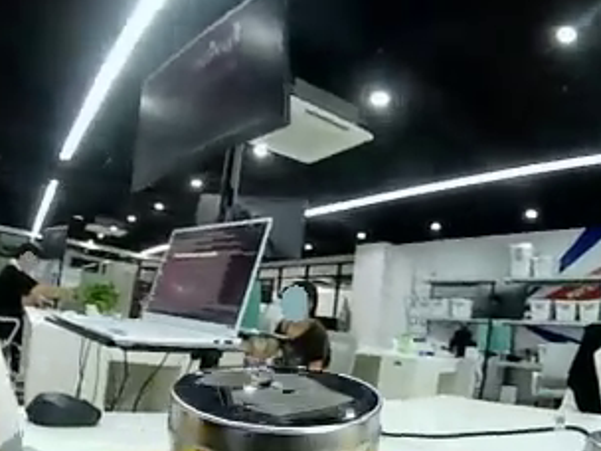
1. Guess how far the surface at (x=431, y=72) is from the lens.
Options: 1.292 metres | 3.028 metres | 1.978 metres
3.028 metres
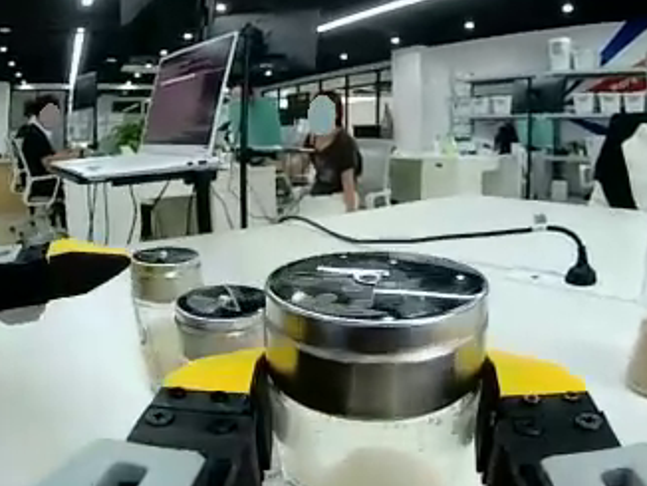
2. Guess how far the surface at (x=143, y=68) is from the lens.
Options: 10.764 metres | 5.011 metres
5.011 metres
